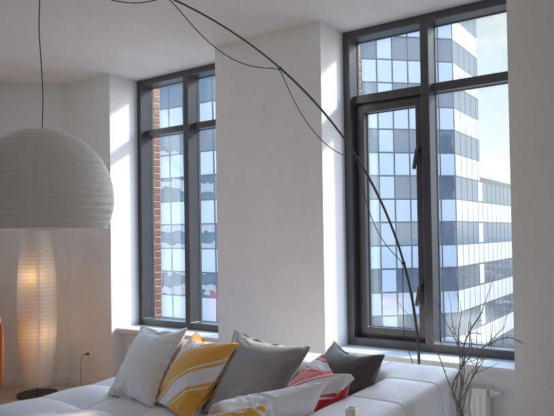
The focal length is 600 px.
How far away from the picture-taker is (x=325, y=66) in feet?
14.7

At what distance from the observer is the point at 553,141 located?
350 centimetres

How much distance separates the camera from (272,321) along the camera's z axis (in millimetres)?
4570

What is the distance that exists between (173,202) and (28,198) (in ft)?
11.6

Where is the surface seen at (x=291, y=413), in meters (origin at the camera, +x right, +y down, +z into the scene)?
(0.06, 0.78, 2.27)

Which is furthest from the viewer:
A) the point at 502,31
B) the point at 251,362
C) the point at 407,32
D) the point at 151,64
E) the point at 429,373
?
the point at 151,64

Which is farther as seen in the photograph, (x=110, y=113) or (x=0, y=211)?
(x=110, y=113)

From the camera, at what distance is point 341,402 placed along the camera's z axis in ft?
8.15

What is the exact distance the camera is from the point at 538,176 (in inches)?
139

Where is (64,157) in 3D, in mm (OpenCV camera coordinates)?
(-847, -202, 2418)

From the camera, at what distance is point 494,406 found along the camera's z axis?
3761 millimetres

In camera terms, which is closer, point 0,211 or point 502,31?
point 0,211

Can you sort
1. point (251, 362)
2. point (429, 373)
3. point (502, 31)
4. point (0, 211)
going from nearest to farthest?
point (0, 211) < point (429, 373) < point (251, 362) < point (502, 31)

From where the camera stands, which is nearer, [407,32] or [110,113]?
[407,32]

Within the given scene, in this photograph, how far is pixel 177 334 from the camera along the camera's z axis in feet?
12.2

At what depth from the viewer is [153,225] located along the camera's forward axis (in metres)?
5.99

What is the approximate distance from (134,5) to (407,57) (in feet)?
6.54

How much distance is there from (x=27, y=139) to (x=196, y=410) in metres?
1.75

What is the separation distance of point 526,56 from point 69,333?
15.6ft

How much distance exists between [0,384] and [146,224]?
1954mm

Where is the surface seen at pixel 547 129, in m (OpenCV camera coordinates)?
(1.57, -0.46, 3.52)

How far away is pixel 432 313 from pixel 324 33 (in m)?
2.17

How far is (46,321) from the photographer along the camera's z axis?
5.47 m
